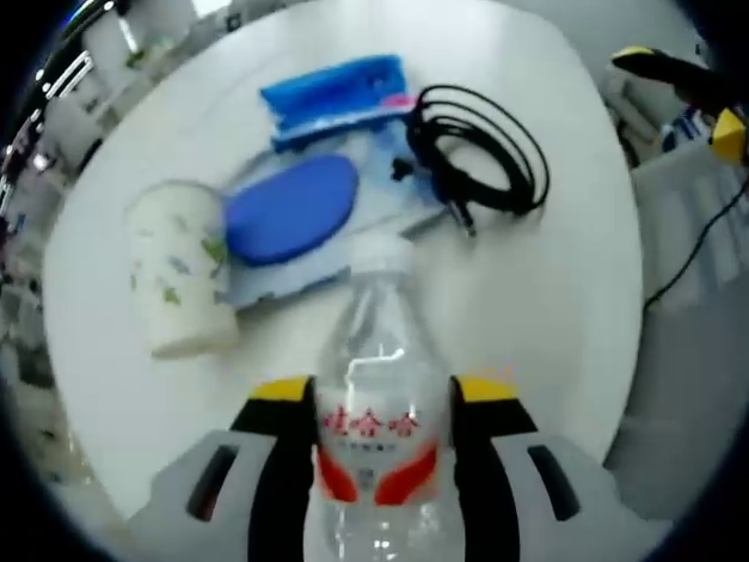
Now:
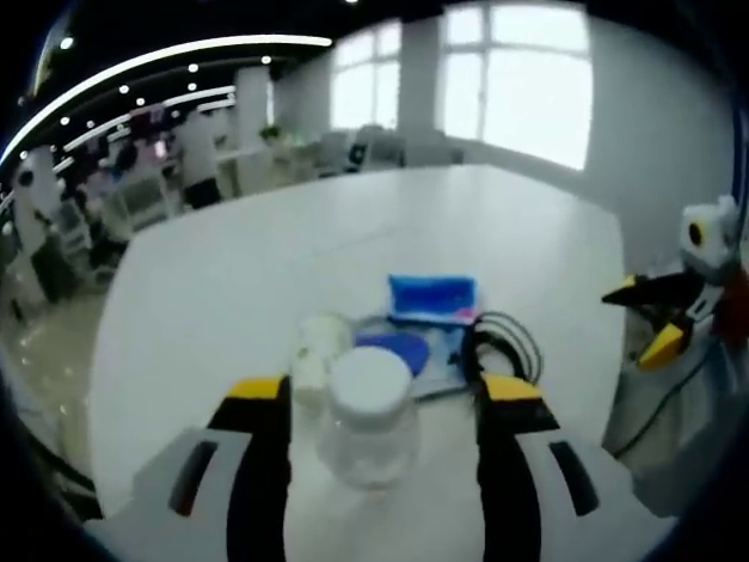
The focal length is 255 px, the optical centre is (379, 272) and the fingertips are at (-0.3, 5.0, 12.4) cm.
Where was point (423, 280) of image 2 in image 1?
[315, 77]
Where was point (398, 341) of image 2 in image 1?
[302, 171]
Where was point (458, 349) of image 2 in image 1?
[404, 151]
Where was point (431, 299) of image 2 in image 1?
[337, 97]
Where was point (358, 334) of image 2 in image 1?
[234, 192]
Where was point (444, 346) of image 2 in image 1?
[381, 153]
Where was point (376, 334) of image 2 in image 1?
[264, 177]
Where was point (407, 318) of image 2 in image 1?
[305, 133]
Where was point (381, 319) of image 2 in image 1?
[268, 155]
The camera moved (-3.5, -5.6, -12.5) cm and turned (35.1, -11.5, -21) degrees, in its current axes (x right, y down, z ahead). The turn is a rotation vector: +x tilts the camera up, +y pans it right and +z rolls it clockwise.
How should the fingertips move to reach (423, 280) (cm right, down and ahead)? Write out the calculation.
In image 1: (315, 77)
Lens distortion: too large to triangulate
Depth ≈ 36.4 cm
Right of the camera = (x - centre x) × depth / focal length = (423 - 379) × 36.4 / 255 = 6.3 cm
Down from the camera = (y - centre y) × depth / focal length = (280 - 272) × 36.4 / 255 = 1.1 cm
Offset = (right, down, depth) - fingertips = (6.3, 1.1, 36.4) - (-0.3, 5.0, 12.4) = (6.6, -3.9, 24.0) cm
Between the fingers? no
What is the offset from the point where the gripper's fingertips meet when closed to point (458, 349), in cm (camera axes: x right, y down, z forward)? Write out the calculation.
In image 1: (404, 151)
Lens distortion: too large to triangulate
Depth ≈ 27.9 cm
Right of the camera ≈ 9.1 cm
Down from the camera ≈ 9.0 cm
Offset = (right, down, depth) - fingertips = (9.1, 9.0, 27.9) - (-0.3, 5.0, 12.4) = (9.4, 4.0, 15.5) cm
Between the fingers? no
